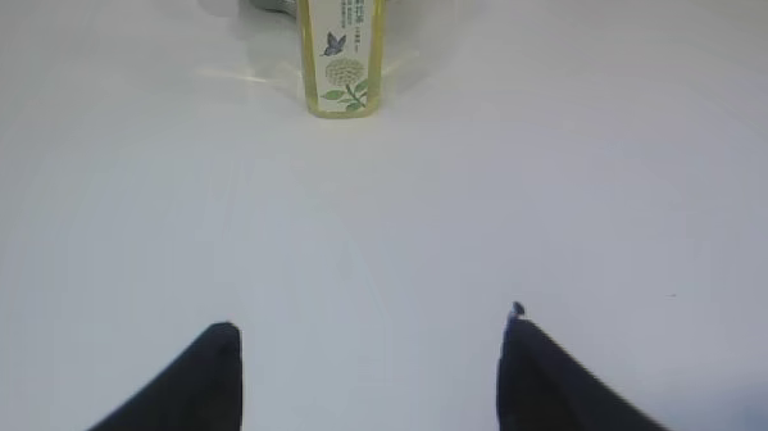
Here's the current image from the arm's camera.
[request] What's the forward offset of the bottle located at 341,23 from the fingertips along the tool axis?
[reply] About 345 millimeters.
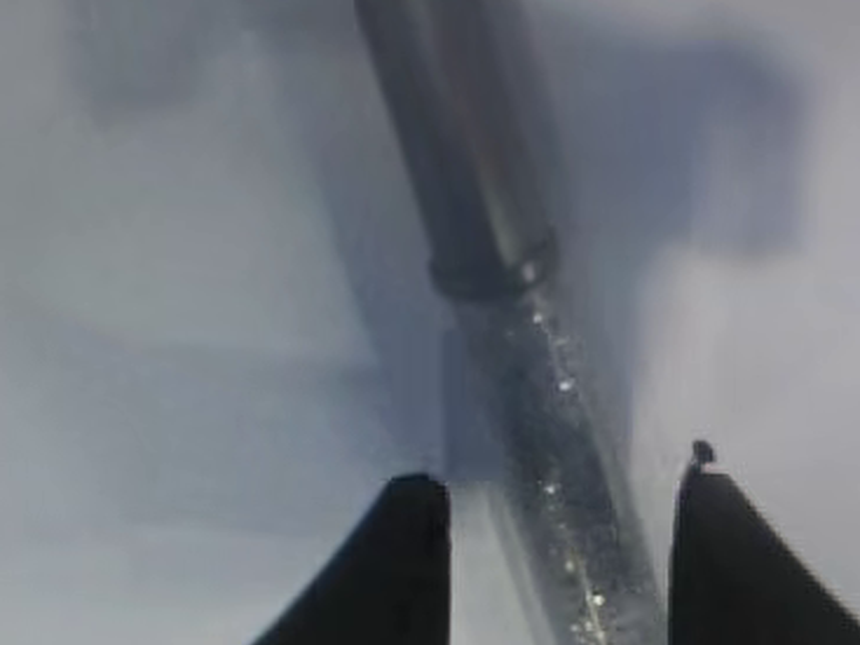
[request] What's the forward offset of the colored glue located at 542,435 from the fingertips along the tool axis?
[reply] About 11 millimeters.
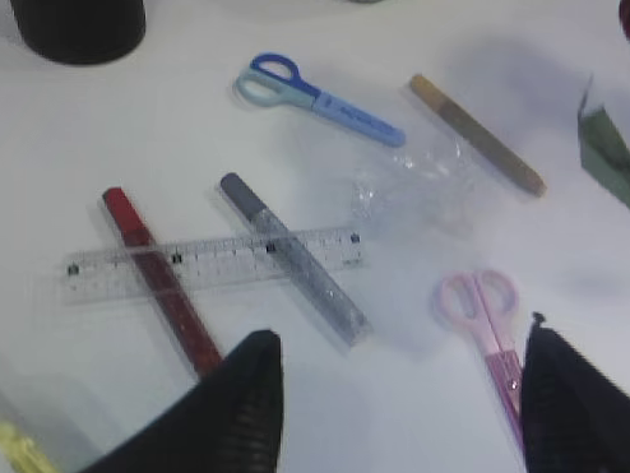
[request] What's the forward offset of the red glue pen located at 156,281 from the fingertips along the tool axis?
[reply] About 194 millimeters.
